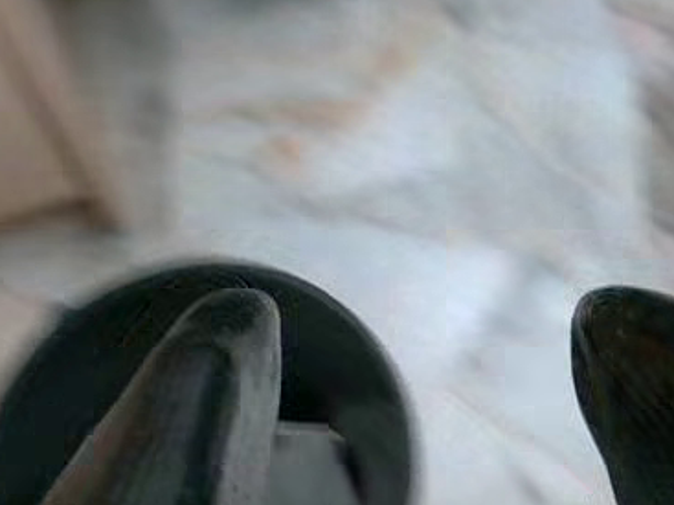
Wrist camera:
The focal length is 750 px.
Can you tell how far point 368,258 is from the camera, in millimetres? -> About 845 mm from the camera.
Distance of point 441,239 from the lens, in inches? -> Close to 34 in.
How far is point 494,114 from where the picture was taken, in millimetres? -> It's about 925 mm away.
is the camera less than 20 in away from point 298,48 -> no
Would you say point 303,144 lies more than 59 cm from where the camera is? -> yes
